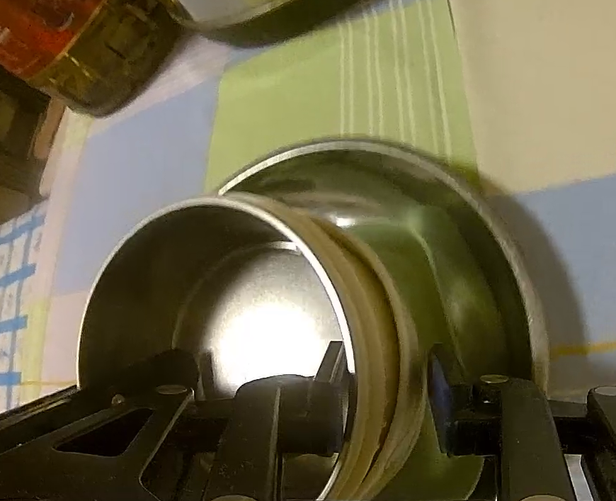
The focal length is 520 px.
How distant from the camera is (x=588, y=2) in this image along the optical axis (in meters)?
0.220

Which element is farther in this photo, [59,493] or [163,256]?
[163,256]

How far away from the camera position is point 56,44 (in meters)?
0.363

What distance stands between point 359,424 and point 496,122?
6.77 inches

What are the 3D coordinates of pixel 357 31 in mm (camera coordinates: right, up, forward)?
(28, 135, 307)

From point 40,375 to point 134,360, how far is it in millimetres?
272

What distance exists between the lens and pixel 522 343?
17.4 cm

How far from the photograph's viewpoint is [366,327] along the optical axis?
12.7 cm

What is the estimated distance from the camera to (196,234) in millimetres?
171

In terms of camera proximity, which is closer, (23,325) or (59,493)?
(59,493)

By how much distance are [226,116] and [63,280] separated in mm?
196

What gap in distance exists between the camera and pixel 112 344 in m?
0.175

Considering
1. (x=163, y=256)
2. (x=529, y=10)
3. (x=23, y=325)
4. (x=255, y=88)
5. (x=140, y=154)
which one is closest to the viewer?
(x=163, y=256)

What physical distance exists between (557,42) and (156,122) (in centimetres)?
29.7

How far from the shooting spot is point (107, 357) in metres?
0.174

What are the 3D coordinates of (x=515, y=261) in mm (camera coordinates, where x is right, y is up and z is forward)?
(75, -5, 182)

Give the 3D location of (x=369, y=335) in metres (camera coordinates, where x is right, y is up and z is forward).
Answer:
(0.015, -0.021, 0.127)

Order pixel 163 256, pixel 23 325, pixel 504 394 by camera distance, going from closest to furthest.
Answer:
pixel 504 394, pixel 163 256, pixel 23 325

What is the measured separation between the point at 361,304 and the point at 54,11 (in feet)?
1.165

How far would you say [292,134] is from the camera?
311 mm

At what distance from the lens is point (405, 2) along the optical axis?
29.3 cm

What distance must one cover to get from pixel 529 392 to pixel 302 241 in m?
0.066

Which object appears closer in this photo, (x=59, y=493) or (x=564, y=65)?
(x=59, y=493)
